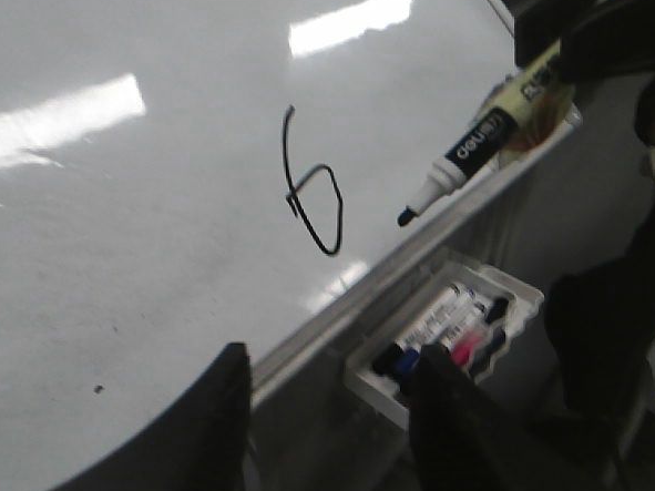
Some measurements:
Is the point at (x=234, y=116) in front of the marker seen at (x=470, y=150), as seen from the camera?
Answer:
no
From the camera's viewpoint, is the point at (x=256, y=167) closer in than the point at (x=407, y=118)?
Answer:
yes
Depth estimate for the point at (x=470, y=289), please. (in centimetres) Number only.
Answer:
59
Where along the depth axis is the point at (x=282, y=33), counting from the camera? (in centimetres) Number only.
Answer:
38
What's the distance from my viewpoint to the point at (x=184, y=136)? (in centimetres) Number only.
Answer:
32
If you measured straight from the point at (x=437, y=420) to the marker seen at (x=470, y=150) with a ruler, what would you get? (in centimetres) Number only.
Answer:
13
